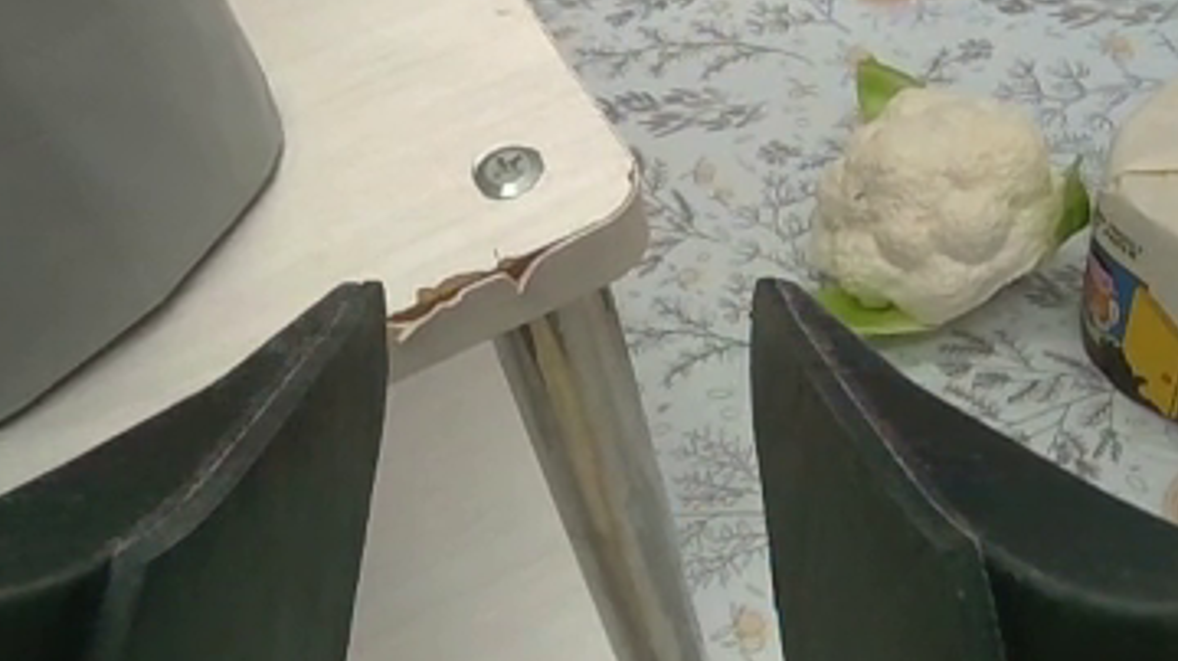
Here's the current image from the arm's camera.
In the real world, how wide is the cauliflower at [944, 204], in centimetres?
Approximately 10.0 centimetres.
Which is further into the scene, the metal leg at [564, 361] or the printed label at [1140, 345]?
The printed label.
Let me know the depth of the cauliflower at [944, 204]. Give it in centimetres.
Approximately 54.0 centimetres.
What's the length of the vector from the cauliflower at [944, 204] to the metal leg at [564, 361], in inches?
Approximately 13.4 inches.
